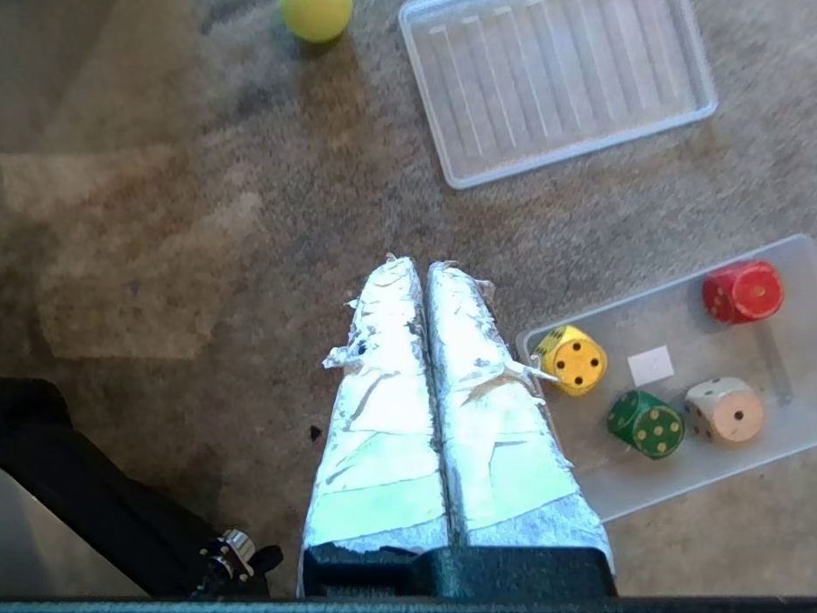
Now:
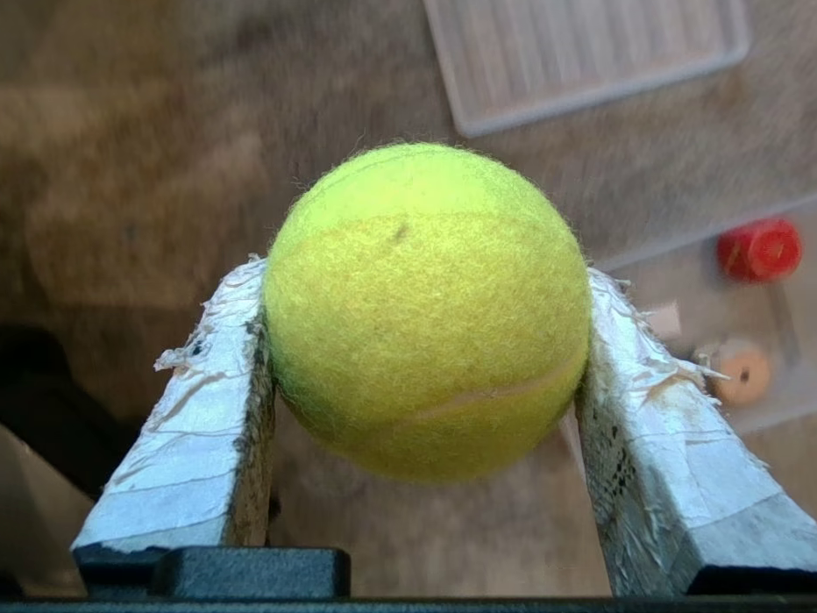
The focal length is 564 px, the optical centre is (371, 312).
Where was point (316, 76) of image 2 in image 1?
[313, 137]
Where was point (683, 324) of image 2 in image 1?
[674, 366]
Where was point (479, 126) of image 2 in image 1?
[467, 179]
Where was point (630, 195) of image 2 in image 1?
[616, 241]
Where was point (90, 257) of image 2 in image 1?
[95, 312]
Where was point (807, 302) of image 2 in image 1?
[795, 340]
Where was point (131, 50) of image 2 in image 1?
[138, 117]
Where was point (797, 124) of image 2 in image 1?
[769, 171]
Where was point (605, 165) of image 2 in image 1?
[589, 213]
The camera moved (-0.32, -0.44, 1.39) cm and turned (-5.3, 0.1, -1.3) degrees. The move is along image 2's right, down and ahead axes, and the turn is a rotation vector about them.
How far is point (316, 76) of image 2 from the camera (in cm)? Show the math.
In image 1: (313, 137)
Lens distortion: small
With the camera's turn undone = (313, 137) rotated by (5.3, -0.1, 1.3) degrees = (315, 77)
Parallax in x = 315 - 316 = -1 px, too small to triangulate
Depth ≈ 52.2 cm
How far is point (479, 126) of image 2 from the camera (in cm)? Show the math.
In image 1: (467, 179)
Lens distortion: small
With the camera's turn undone = (467, 179) rotated by (5.3, -0.1, 1.3) degrees = (472, 125)
Parallax in x = 472 - 479 = -7 px, too small to triangulate
Depth ≈ 52.5 cm
